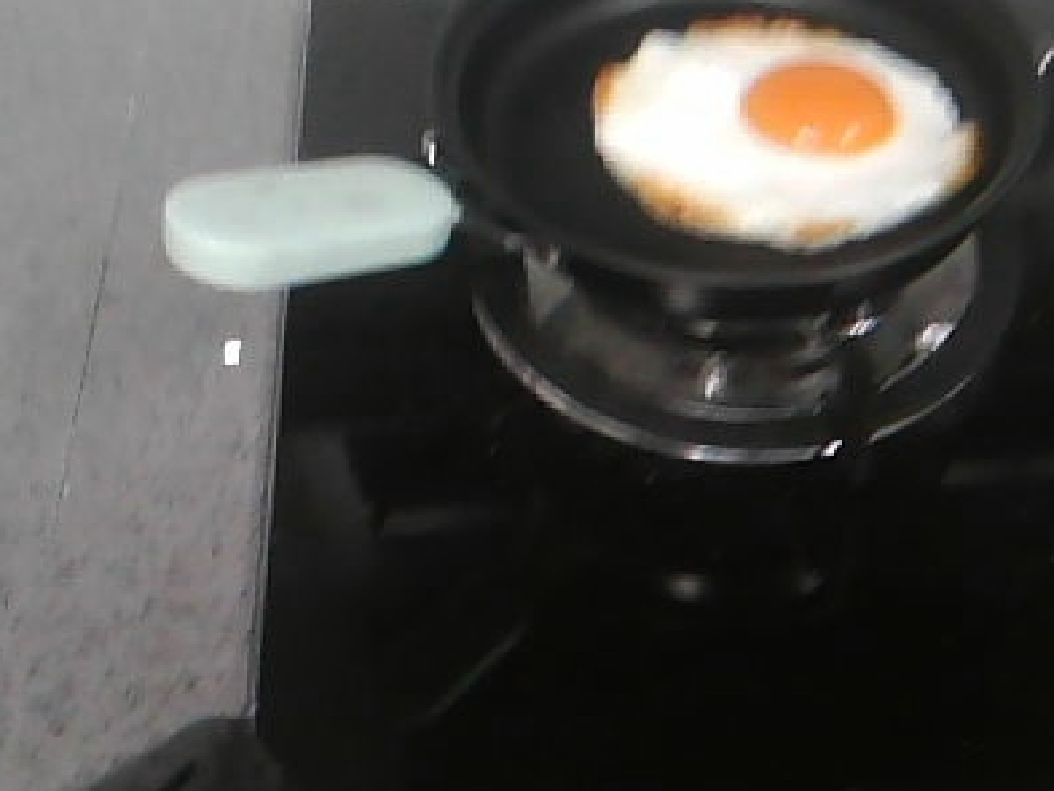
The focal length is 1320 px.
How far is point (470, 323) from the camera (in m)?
0.420
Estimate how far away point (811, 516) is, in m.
0.378
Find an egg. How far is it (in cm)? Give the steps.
Pixel: (779, 132)
Edges: (593, 101), (973, 166)
Span in pixels = √((973 − 593)² + (166 − 101)²) = 386 px
True span ≈ 10.7 cm
Distance from the camera = focal length × true span ÷ span in pixels = 1320 × 10.7 ÷ 386 = 36.6 cm
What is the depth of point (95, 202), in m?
0.452
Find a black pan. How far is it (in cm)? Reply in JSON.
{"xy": [529, 44], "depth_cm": 39.0}
